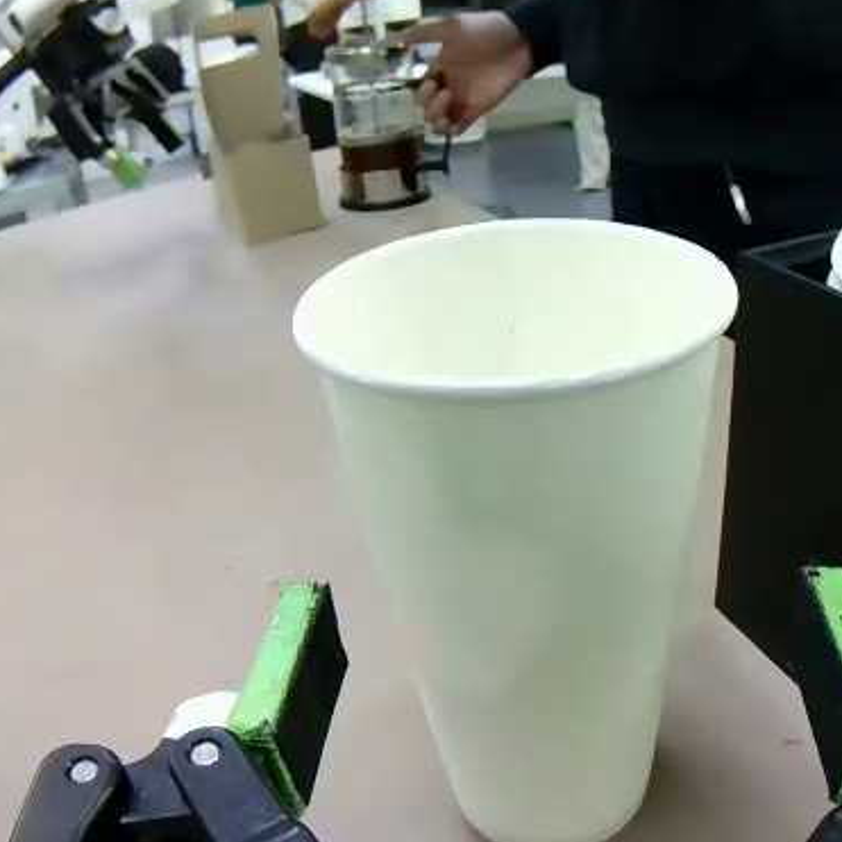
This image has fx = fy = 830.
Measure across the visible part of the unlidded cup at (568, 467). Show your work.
Actual span ≈ 13.8 cm
Edge pixels: (483, 223), (658, 726)
Apparent span = √((658 - 483)² + (726 - 223)²) = 533 px
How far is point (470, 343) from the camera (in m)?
0.20
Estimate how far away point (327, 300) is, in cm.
17.2
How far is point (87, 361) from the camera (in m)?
0.55
